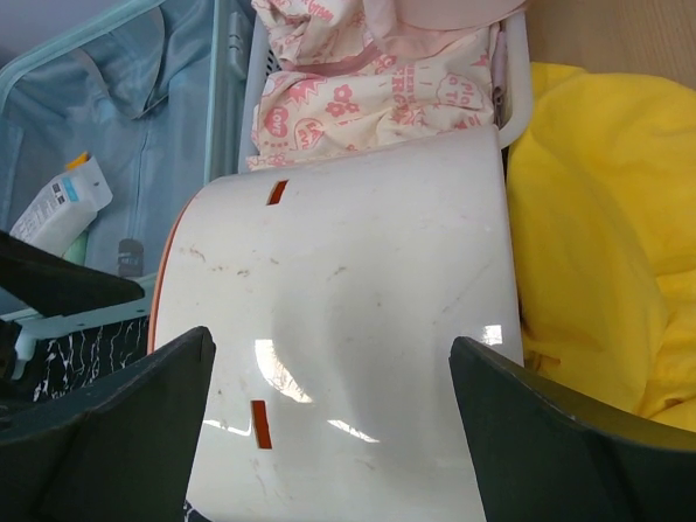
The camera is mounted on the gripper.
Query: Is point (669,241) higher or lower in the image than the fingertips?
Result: In the image, point (669,241) appears higher than the fingertips.
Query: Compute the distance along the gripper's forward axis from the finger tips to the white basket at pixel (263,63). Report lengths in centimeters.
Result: Around 41.1 cm forward.
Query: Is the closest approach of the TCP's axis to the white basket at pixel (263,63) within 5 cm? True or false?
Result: false
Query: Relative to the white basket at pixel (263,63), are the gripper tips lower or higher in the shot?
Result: In the shot, the gripper tips appear lower than the white basket at pixel (263,63).
